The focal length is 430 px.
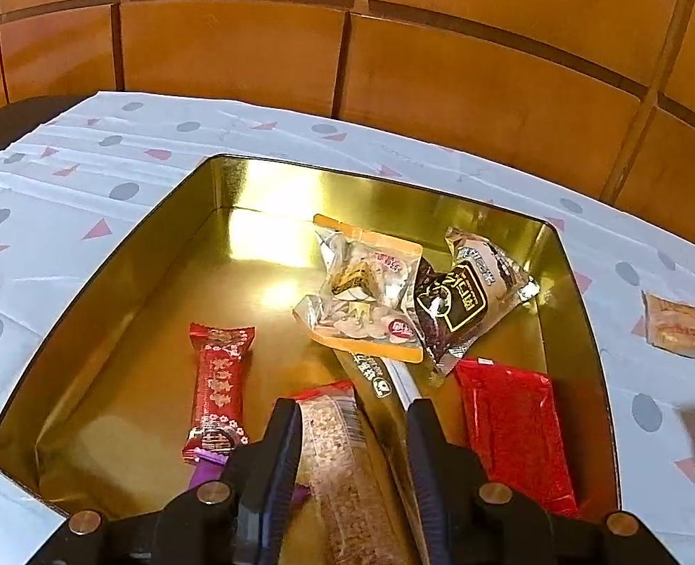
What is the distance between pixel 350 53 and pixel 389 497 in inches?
19.32

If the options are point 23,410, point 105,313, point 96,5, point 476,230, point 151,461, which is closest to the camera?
point 23,410

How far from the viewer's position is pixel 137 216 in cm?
33.2

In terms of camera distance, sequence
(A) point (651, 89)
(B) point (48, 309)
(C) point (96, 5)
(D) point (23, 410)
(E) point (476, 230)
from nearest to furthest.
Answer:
(D) point (23, 410), (B) point (48, 309), (E) point (476, 230), (A) point (651, 89), (C) point (96, 5)

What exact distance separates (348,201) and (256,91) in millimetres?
325

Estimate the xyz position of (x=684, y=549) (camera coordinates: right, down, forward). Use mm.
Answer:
(210, 165, 167)

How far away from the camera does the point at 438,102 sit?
1.622 ft

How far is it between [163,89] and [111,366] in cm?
51.7

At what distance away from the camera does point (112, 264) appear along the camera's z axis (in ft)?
0.720

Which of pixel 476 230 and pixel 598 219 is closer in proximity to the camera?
pixel 476 230

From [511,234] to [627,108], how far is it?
30.0 cm

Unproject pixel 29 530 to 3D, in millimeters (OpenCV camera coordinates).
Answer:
(-158, 121, 142)

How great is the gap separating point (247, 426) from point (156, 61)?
0.580 m

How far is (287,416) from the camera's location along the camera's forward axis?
0.102 meters

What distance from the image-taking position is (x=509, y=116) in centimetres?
47.9

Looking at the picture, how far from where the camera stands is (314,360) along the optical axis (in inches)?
9.80

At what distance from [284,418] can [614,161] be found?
546 mm

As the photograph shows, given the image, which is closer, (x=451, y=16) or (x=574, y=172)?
(x=451, y=16)

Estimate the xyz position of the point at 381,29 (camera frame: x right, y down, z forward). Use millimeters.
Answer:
(40, -305, 453)

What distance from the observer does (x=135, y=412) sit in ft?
0.667

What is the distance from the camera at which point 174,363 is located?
0.232 metres

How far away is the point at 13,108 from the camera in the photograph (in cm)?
52.1

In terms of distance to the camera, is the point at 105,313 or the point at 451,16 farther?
the point at 451,16
